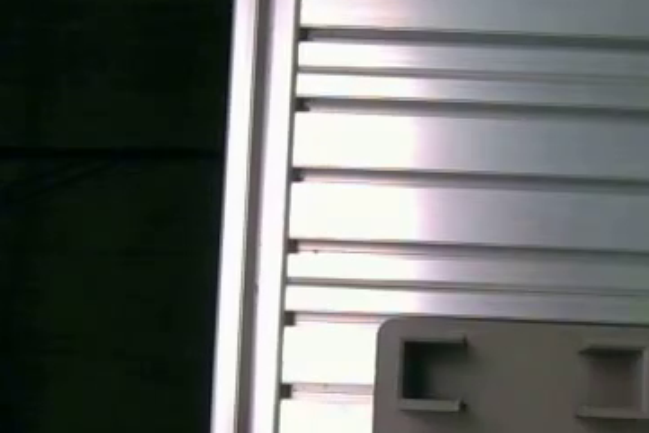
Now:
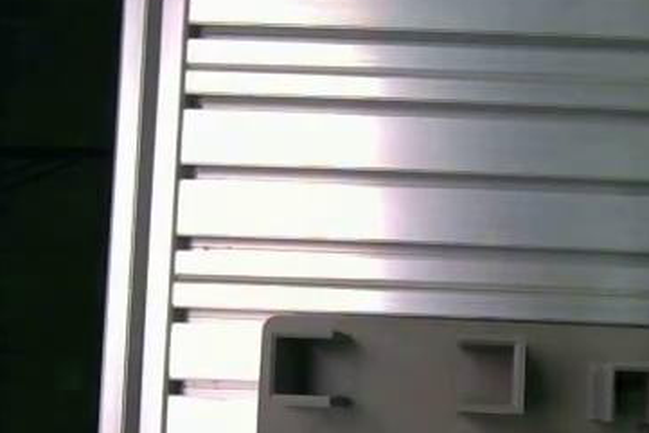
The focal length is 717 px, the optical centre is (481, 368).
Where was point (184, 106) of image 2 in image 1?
[295, 109]
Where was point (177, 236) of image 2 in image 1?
[288, 239]
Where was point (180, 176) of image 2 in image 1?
[291, 179]
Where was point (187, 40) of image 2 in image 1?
[298, 42]
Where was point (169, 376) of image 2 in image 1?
[282, 380]
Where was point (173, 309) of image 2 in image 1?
[284, 313]
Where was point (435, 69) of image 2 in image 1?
[545, 72]
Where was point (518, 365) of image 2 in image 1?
[647, 370]
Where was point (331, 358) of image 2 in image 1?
[446, 362]
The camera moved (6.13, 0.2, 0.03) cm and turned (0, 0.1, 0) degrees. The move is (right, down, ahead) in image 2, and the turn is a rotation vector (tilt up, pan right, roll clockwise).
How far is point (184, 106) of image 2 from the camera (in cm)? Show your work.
Same point in image 1: (295, 109)
Lens distortion: small
Without the rotation = (295, 109) rotated by (0, -0.1, 0) degrees = (294, 109)
Disparity in x = 294 - 184 = 110 px
Pixels from centre = 294 - 481 = -187 px
Depth = (focal length × move right - pixels from centre × move ahead) / disparity = (717 × 6.13 - (-187) × 0.03) / 110 = (4395.21 - (-5.61)) / 110 = 4400.82 / 110 = 40.0 cm
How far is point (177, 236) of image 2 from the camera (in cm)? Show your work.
Same point in image 1: (288, 239)
Lens distortion: small
Without the rotation = (288, 239) rotated by (0, -0.1, 0) degrees = (287, 239)
Disparity in x = 287 - 177 = 110 px
Pixels from centre = 287 - 481 = -194 px
Depth = (focal length × move right - pixels from centre × move ahead) / disparity = (717 × 6.13 - (-194) × 0.03) / 110 = (4395.21 - (-5.82)) / 110 = 4401.03 / 110 = 40.0 cm
